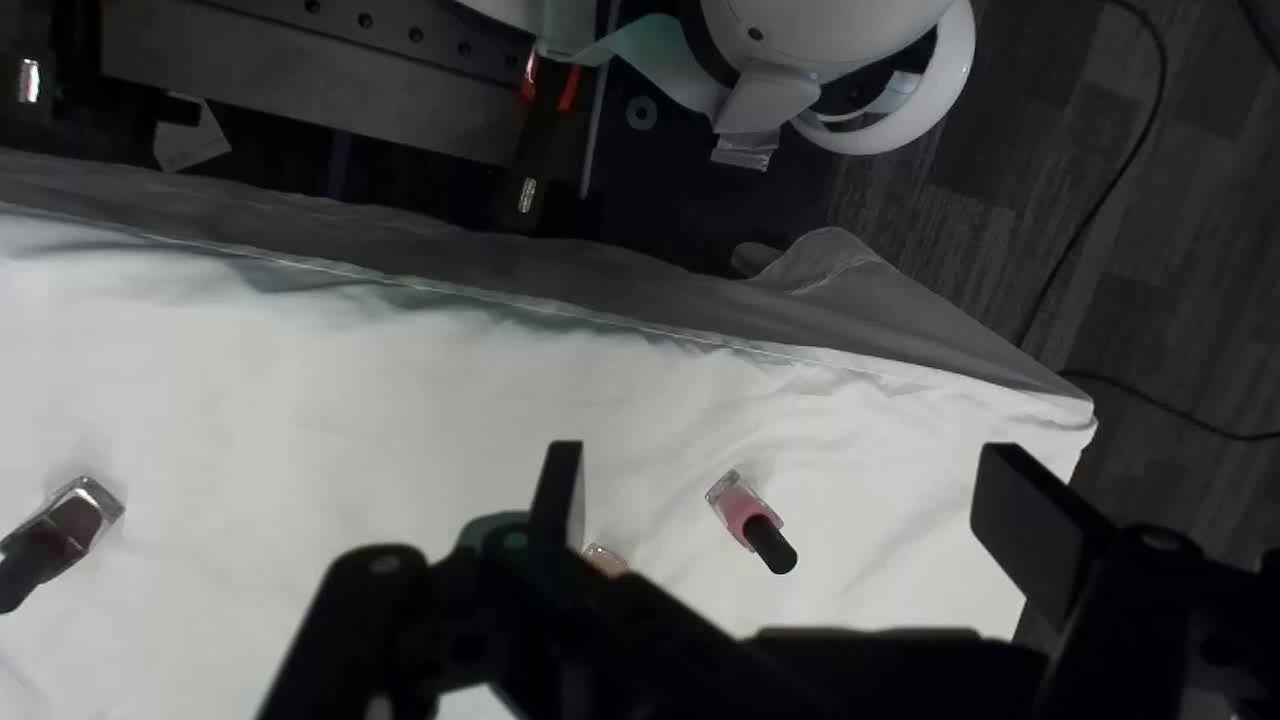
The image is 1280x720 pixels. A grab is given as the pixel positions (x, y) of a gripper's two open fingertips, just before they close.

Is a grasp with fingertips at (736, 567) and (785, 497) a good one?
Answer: Yes

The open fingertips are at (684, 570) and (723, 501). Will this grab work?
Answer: No

